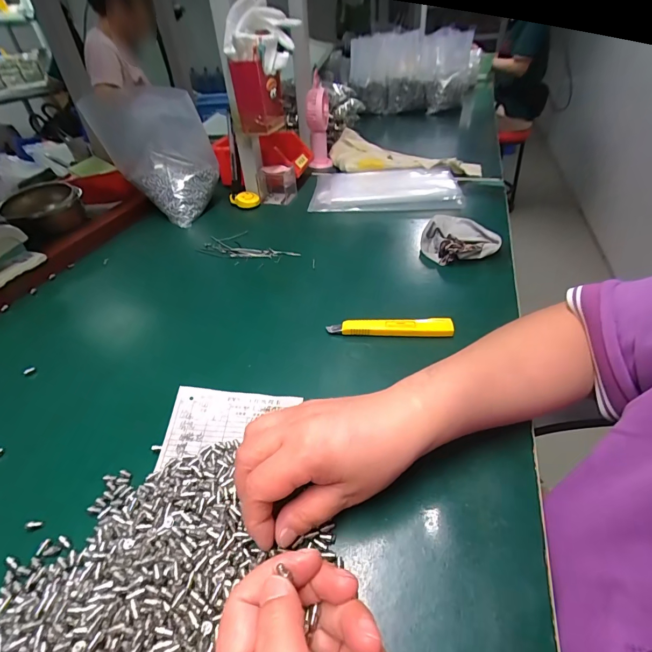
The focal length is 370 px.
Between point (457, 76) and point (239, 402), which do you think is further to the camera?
point (457, 76)

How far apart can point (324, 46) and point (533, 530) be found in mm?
2078

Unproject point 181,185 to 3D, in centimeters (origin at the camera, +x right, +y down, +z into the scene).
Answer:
(-24.9, -24.3, 63.5)

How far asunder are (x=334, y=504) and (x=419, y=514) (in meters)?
0.064

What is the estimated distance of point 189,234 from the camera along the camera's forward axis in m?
0.611

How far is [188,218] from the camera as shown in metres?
0.641

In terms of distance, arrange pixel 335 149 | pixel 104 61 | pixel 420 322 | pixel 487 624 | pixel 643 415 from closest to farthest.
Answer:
pixel 487 624
pixel 643 415
pixel 420 322
pixel 335 149
pixel 104 61

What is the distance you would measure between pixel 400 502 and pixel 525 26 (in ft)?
7.550

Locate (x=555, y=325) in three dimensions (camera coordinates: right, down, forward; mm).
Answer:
(188, 0, 300)

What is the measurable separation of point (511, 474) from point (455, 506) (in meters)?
0.050

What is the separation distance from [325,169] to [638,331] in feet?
2.329

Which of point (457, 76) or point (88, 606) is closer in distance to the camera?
point (88, 606)

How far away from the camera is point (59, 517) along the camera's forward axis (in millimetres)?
263

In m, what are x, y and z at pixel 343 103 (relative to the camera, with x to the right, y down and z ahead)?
(0.044, -0.554, 0.916)

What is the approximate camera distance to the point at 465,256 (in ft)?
1.561

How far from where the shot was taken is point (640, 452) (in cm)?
21.3

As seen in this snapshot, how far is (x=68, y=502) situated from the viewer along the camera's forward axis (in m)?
0.273

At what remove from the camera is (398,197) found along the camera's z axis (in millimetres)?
634

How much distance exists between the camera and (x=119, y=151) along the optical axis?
627 millimetres

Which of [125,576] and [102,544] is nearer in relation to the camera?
[125,576]

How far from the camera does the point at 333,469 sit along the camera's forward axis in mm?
216

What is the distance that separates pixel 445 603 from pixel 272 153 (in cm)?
71.1

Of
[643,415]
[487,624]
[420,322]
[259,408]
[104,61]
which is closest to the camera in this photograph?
[487,624]
